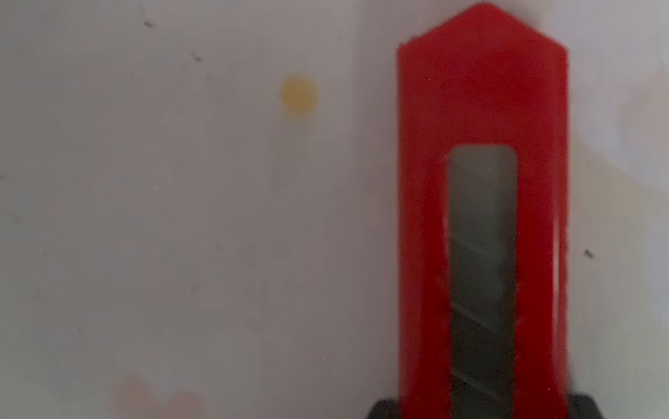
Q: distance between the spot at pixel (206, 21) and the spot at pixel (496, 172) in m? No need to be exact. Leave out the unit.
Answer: 0.05
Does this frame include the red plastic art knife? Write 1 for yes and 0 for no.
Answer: 1
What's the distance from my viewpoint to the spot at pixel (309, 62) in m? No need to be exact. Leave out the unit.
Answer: 0.09
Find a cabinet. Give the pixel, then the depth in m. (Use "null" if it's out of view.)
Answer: null
